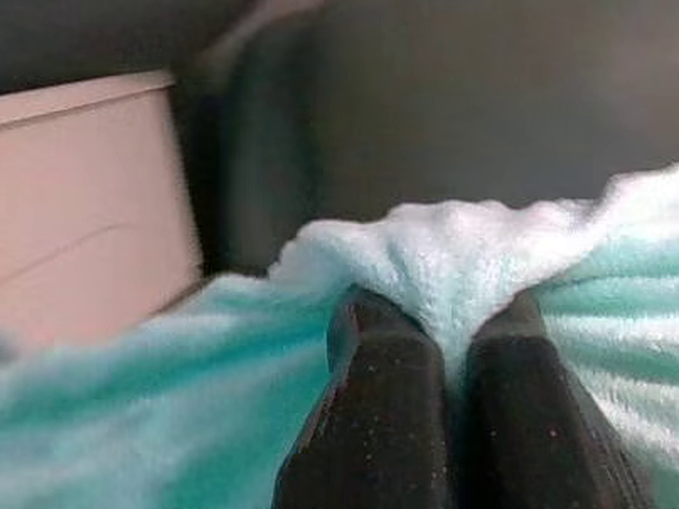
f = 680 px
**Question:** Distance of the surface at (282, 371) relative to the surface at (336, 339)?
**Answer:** 3.0 centimeters

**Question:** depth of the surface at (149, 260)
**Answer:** 85.4 centimeters

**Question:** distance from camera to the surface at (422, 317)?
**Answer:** 8.2 centimeters

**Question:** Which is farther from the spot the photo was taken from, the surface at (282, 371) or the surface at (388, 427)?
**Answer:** The surface at (282, 371)

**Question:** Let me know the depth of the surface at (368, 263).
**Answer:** 9.2 centimeters

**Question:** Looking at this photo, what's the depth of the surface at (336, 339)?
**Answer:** 8.3 centimeters

